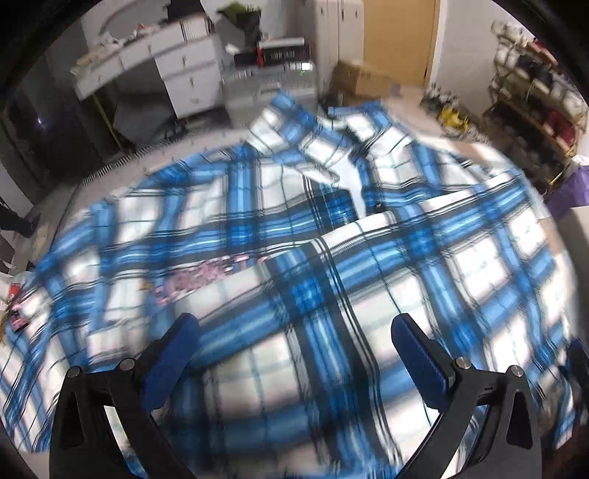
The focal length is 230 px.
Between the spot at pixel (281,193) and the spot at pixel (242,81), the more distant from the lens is the spot at pixel (242,81).
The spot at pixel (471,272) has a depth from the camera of 132 mm.
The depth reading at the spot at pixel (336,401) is 105 mm.
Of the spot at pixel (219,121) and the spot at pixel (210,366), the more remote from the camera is the spot at pixel (219,121).
